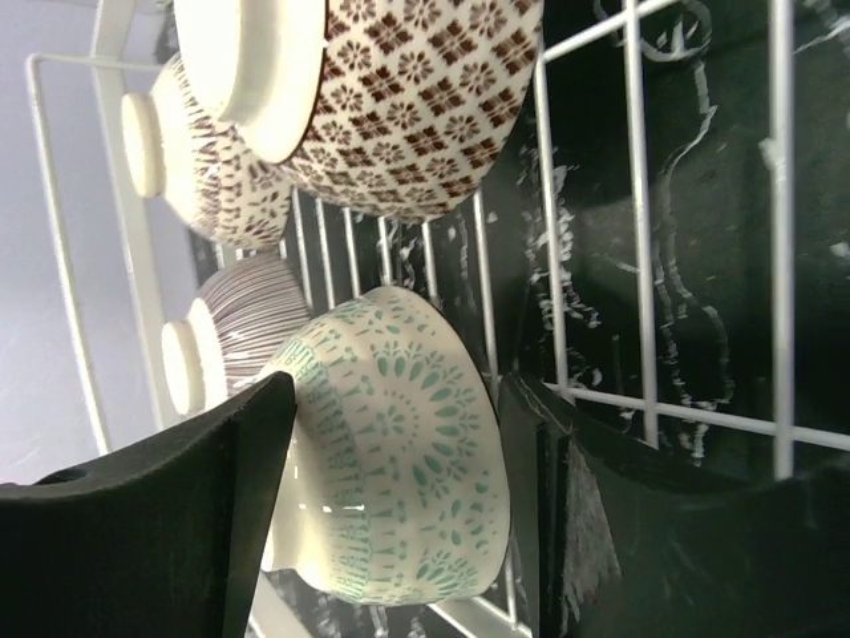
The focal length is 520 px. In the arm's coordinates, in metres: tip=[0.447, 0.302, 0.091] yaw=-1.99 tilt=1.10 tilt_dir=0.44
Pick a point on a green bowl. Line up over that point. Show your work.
Green bowl: at (399, 452)
Going straight down, the gripper lands at: (397, 382)
Gap right in the picture ≈ 0.012 m
Gap up in the picture ≈ -0.014 m
Picture right, in the arm's axes = (cos(yaw), sin(yaw)) = (cos(-1.99), sin(-1.99)) = (-0.407, -0.913)
Picture up, in the arm's axes = (-sin(yaw), cos(yaw)) = (0.913, -0.407)
Move = gap right × picture right + gap up × picture up = 0.012 × (-0.407, -0.913) + (-0.014) × (0.913, -0.407) = (-0.018, -0.005) m
Goal = tip + move = (0.447, 0.302) + (-0.018, -0.005) = (0.429, 0.297) m
Length of the move = √((-0.018)² + (-0.005)²) = 0.019 m
Lined up already (within 0.02 m)? 0.019 < 0.02, so yes
